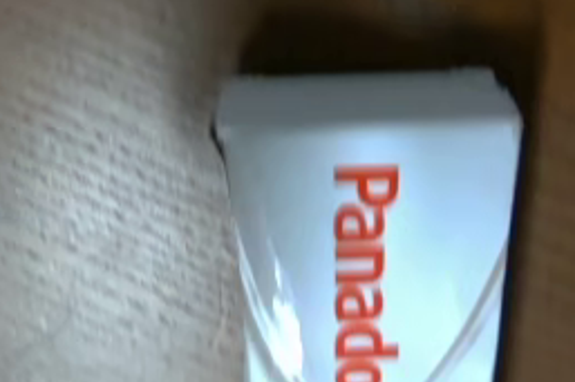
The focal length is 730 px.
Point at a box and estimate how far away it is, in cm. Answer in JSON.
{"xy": [372, 157], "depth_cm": 11.9}
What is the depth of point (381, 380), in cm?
13.6
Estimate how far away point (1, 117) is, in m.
0.154
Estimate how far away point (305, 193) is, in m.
0.122
